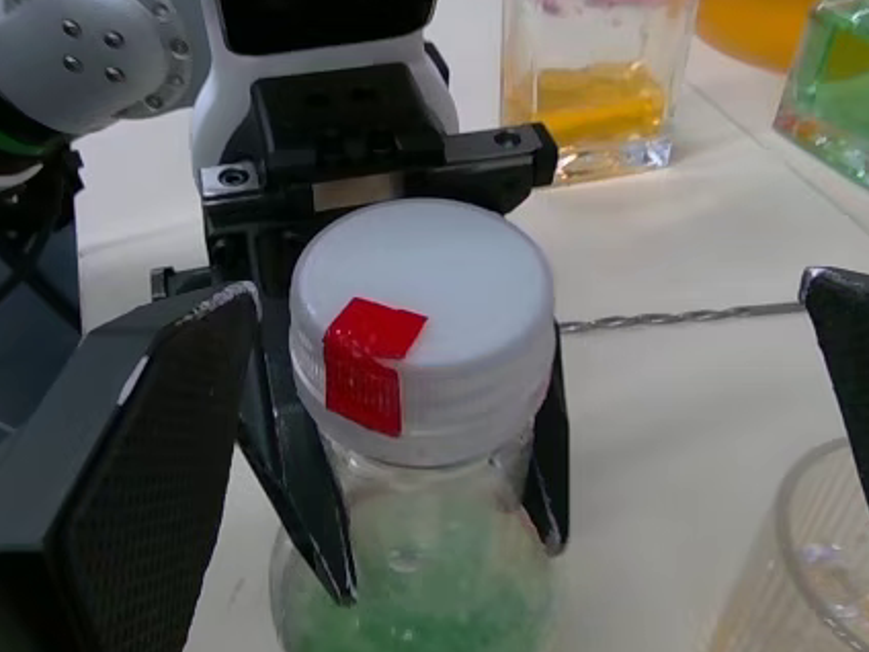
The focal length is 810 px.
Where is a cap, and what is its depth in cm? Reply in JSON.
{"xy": [421, 298], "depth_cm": 10.1}
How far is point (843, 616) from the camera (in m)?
0.178
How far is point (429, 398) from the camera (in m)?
0.095
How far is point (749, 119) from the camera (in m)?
0.515
